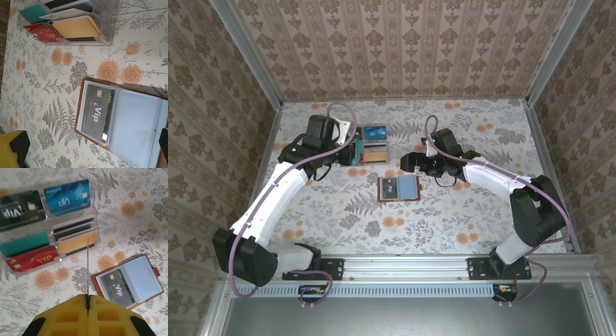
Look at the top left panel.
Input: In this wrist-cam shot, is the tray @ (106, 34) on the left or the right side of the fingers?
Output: Right
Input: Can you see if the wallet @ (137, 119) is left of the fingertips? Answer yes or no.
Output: No
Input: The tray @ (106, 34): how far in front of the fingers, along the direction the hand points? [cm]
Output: 14.6cm
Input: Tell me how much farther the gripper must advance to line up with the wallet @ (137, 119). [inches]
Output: 2.7in
